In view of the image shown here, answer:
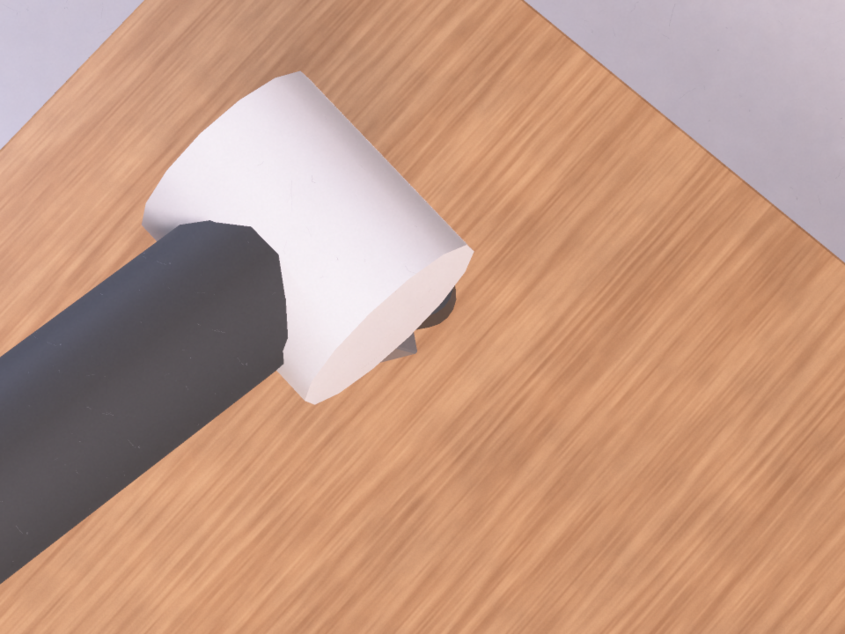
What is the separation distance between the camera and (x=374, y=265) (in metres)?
1.35

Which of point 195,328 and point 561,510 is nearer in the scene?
point 195,328

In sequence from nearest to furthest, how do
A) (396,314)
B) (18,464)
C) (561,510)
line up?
(18,464) < (396,314) < (561,510)

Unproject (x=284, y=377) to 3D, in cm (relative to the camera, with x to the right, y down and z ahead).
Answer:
(-6.3, 2.7, 139.0)

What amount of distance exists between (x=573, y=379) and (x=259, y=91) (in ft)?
1.85

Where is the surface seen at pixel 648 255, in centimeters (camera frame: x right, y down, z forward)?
(14.2, -3.8, 192.1)

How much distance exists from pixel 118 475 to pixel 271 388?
56.6cm

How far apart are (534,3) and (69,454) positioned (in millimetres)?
1369

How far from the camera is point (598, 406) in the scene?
1.90 metres

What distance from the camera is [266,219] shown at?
1.36 m

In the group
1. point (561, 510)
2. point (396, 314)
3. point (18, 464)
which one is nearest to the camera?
point (18, 464)

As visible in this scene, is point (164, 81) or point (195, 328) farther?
point (164, 81)

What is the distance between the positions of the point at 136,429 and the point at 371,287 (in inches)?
4.76

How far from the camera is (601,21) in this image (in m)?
2.61

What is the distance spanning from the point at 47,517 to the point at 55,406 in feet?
0.16

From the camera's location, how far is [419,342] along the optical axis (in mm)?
1905

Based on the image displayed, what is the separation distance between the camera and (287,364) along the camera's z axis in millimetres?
1378

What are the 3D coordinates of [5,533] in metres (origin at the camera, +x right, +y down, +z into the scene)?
(-0.177, 0.092, 1.299)

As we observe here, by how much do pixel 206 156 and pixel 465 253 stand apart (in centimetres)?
12.7

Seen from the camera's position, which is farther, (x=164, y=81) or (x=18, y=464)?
(x=164, y=81)

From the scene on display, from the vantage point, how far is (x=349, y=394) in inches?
74.62

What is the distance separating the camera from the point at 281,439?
1.89 m

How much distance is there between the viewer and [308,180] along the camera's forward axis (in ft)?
4.47
